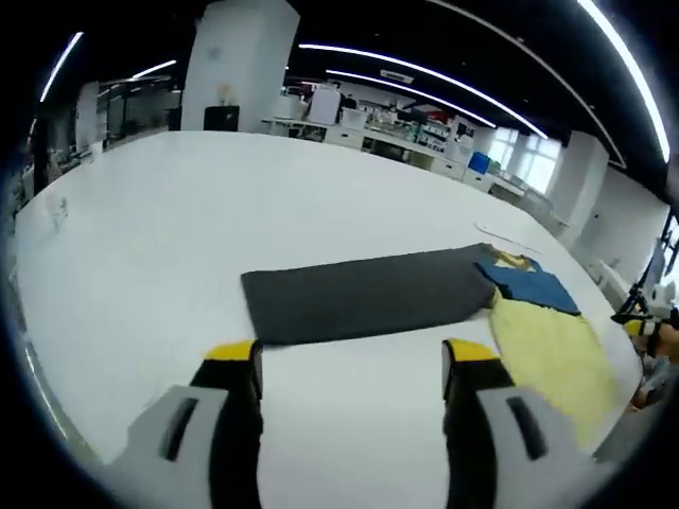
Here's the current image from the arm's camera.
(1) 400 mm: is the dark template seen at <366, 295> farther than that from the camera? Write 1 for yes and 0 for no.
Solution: 0
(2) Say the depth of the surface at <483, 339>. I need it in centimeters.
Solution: The surface at <483, 339> lies at roughly 21.2 cm from the camera.
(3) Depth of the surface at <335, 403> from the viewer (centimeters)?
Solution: The surface at <335, 403> lies at roughly 13.6 cm from the camera.
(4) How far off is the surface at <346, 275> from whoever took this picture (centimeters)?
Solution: Along the camera's viewing axis, the surface at <346, 275> is 25.9 cm out.
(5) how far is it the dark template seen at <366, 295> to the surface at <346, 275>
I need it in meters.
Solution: A straight line from the dark template seen at <366, 295> to the surface at <346, 275> would be 0.036 m long.
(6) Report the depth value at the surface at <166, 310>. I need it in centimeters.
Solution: The distance between the lens and the surface at <166, 310> is 15.4 cm.
